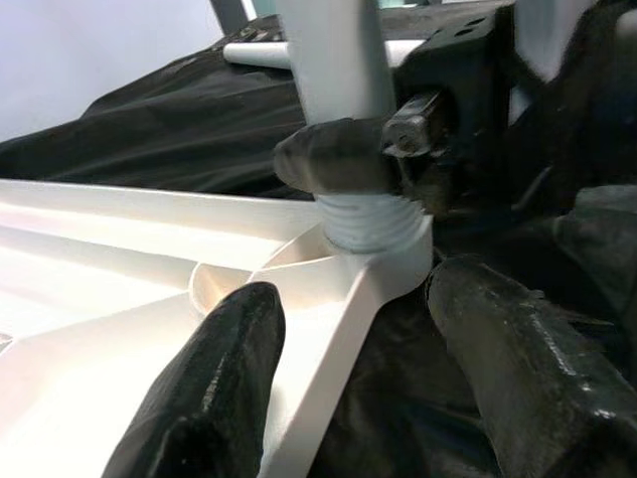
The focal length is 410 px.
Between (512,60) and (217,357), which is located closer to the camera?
(217,357)

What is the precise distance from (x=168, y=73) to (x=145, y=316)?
1.471 feet

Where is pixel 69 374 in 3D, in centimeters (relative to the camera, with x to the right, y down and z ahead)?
(-11.1, 6.0, 18.1)

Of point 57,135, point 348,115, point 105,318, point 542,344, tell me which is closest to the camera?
point 542,344

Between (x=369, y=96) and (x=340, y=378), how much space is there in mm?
98

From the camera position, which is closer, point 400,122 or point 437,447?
point 400,122

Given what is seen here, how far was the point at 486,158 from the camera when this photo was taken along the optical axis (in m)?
0.110

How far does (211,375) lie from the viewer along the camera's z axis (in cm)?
6.3

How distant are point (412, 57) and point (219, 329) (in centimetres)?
9.1

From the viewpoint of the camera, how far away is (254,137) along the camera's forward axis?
1.142 ft

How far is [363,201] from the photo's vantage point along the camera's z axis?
0.146m

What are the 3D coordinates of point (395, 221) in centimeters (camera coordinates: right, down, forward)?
(3.0, -0.7, 15.9)

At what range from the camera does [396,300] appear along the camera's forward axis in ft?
0.598

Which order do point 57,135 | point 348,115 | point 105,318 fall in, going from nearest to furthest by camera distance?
point 348,115
point 105,318
point 57,135

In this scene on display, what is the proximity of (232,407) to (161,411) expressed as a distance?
0.035 ft

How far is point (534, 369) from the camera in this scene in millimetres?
61

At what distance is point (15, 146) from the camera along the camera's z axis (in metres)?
0.431

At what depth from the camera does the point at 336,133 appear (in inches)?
4.80

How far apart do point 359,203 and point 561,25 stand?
0.077 metres

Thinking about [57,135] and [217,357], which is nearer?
[217,357]

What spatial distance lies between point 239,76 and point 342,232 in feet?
1.201

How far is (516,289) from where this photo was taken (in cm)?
7.5

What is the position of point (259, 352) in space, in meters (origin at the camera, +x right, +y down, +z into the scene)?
(-0.011, 0.021, 0.077)
